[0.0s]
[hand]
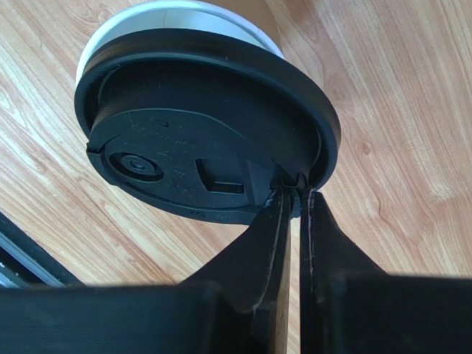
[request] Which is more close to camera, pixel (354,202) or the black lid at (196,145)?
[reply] The black lid at (196,145).
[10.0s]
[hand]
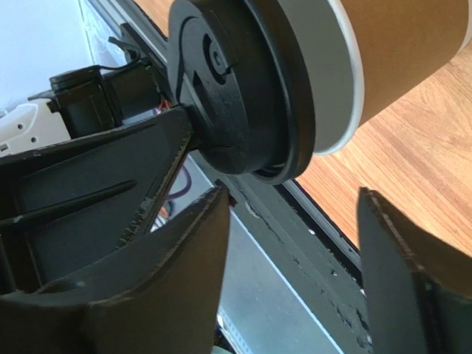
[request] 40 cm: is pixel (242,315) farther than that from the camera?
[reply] Yep.
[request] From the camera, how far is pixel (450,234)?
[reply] 27.8 cm.
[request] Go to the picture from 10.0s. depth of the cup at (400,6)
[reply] 16.2 cm.
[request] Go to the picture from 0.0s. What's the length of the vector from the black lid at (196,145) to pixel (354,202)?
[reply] 21.2 cm.
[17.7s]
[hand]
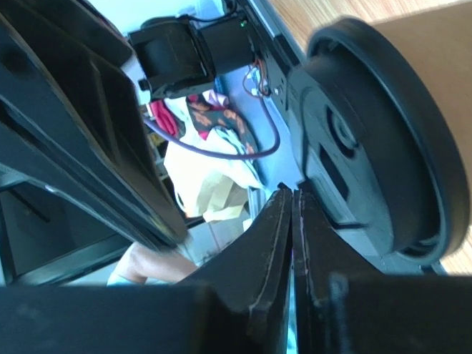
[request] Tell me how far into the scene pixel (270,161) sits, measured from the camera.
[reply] 80.4 cm.
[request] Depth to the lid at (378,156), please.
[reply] 12.3 cm.
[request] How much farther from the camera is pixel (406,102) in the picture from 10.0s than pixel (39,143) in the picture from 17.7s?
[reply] 10.6 cm.
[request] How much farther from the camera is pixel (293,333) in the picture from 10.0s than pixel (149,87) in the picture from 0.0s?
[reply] 45.9 cm.
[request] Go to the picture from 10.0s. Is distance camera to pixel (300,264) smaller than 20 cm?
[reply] Nope.
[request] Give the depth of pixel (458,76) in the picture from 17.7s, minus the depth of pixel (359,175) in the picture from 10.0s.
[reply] -21.3 cm.
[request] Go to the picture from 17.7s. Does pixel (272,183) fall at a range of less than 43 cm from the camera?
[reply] Nope.
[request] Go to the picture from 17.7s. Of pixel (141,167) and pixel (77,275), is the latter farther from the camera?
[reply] Yep.
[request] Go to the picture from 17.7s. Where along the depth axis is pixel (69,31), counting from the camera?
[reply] 17.9 cm.
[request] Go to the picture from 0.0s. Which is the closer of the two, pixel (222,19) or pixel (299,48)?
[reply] Pixel (222,19).
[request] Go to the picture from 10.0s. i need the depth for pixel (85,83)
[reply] 54.5 cm.
